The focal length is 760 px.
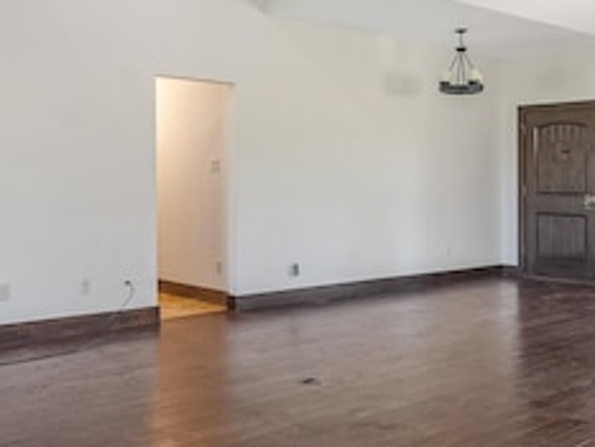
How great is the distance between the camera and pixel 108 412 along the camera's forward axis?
13.5ft

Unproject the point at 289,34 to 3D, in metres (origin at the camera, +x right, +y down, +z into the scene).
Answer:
(-0.09, -1.88, 7.34)

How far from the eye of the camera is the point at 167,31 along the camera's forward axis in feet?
20.9

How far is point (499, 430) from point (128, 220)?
11.4 ft

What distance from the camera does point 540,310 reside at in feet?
25.0

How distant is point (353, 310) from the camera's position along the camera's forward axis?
7.37 m

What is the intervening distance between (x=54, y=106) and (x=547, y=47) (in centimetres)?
617

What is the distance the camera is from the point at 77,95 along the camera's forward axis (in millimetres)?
5842

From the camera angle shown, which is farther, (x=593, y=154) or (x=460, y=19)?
(x=593, y=154)

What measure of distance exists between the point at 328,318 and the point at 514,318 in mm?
1705

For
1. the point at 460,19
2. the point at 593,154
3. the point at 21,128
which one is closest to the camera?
the point at 21,128

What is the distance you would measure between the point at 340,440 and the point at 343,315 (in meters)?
3.33

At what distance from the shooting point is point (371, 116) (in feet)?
27.1

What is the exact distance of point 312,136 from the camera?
7.64 m

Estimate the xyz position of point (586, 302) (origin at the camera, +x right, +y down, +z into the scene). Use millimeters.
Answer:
(2936, 778, 8131)

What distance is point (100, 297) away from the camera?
609 centimetres

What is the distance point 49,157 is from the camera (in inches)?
225

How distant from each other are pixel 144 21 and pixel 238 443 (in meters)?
3.85

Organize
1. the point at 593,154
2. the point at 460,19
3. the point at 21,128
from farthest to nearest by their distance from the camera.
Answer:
the point at 593,154 > the point at 460,19 > the point at 21,128

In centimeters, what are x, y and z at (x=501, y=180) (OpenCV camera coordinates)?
(264, -60, 1010)

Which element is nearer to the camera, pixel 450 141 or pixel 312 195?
pixel 312 195

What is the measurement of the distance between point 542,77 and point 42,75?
21.4 feet

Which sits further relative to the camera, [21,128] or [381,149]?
[381,149]
